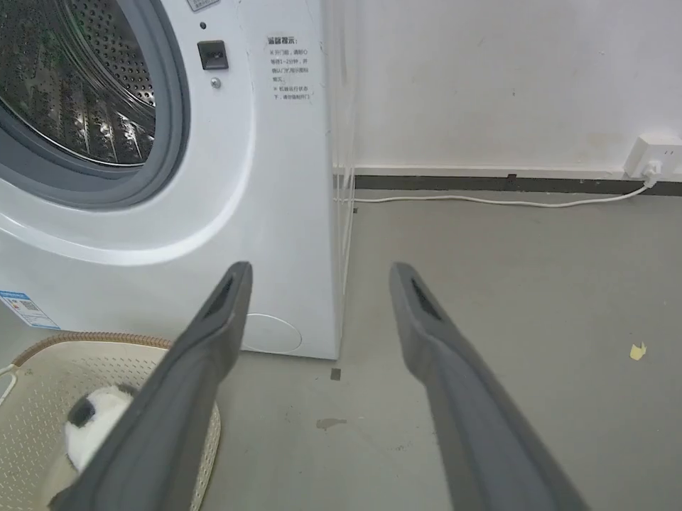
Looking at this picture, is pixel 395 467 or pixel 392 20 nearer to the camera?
pixel 395 467

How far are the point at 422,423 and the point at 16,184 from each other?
645mm

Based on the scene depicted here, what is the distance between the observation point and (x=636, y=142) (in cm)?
81.2

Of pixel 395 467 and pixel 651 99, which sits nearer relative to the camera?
pixel 395 467

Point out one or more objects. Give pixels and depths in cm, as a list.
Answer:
- wall socket [657, 152]: 79.4 cm

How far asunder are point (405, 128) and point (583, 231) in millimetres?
465

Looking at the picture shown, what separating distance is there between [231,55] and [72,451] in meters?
0.509

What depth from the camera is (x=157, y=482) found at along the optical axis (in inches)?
2.03

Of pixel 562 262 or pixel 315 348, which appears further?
pixel 562 262

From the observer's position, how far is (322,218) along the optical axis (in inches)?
14.24

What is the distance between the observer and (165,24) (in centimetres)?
26.5

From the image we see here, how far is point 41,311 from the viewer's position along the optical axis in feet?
1.864

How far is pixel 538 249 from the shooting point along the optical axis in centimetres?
78.0

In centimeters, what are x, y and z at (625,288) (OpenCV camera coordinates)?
(54.7, 6.3, 69.7)

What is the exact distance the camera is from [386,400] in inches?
21.81

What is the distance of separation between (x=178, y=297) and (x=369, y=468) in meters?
0.363

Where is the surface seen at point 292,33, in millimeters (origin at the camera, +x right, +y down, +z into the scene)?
(-35, -162, 246)

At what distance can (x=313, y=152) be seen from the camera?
31.1cm
